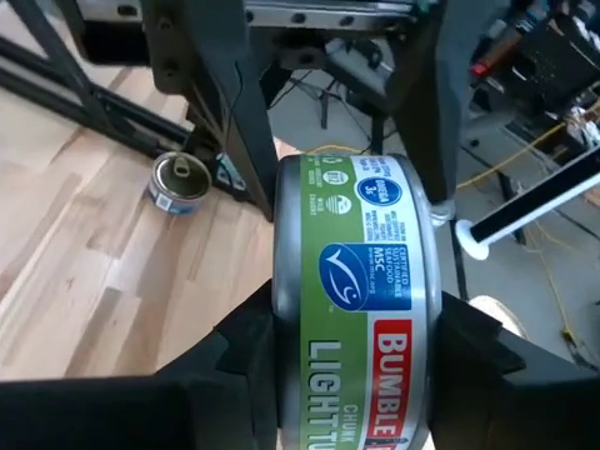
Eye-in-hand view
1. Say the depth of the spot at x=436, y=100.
approx. 149 mm
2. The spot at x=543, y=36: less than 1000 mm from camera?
no
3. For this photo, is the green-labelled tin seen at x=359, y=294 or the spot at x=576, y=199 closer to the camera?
the green-labelled tin seen at x=359, y=294
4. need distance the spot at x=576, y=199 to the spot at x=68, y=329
approx. 4818 mm
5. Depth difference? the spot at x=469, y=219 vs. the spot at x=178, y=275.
approx. 2216 mm
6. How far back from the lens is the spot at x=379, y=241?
approx. 86 mm
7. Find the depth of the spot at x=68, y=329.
approx. 457 mm
